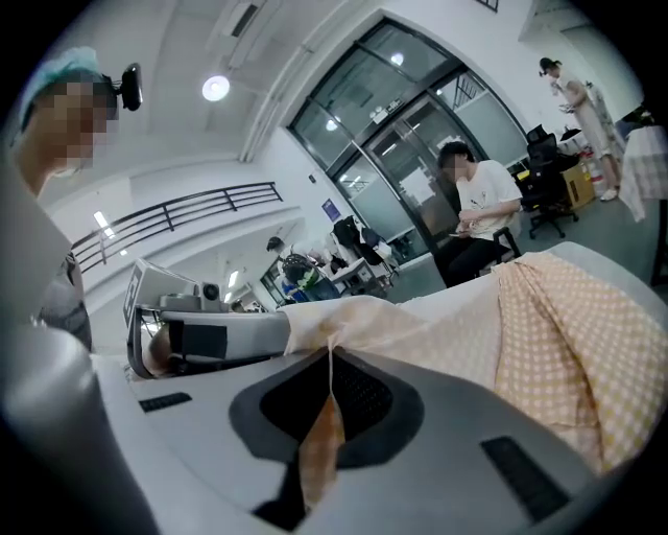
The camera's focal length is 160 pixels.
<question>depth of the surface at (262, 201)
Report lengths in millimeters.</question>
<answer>3233</answer>
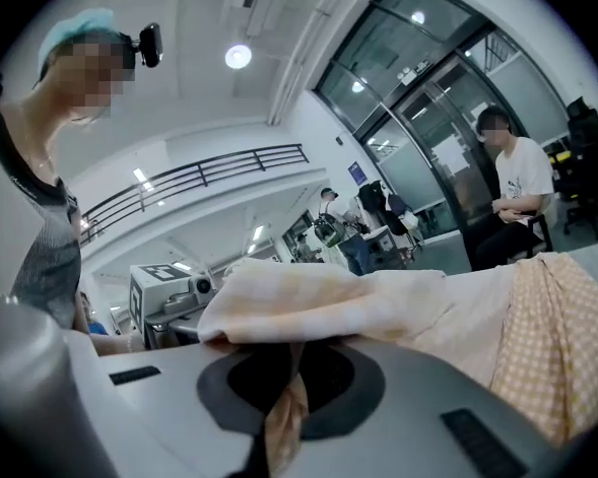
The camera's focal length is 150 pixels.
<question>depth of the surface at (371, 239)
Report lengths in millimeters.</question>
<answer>2011</answer>
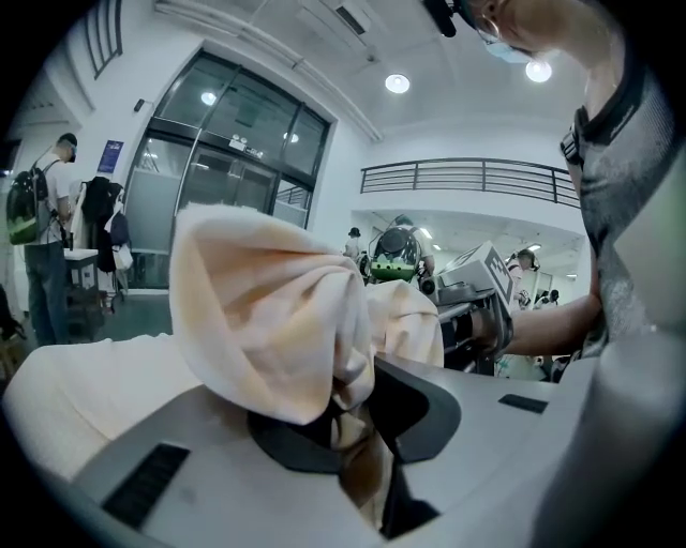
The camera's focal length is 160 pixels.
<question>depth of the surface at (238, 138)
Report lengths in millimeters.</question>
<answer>1957</answer>
